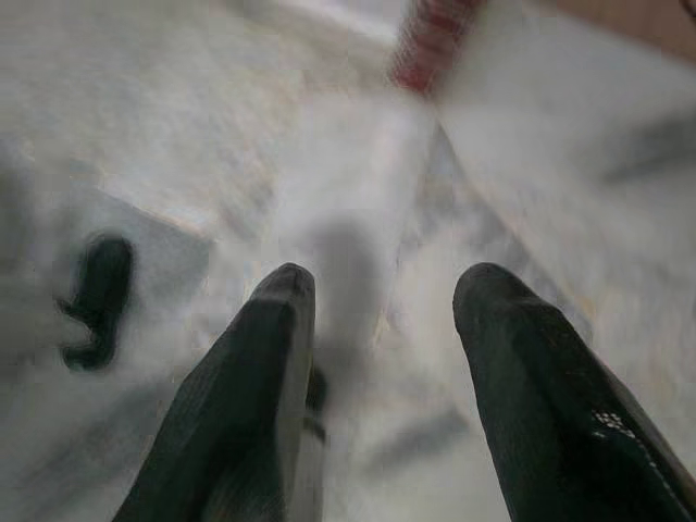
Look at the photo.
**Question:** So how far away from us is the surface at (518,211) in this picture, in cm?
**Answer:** 66.2 cm

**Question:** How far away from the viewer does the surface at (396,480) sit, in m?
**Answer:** 0.624 m

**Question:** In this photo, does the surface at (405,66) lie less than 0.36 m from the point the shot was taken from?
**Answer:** no

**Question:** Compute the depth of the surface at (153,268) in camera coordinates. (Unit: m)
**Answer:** 0.624 m

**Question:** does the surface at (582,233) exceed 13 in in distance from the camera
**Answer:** yes

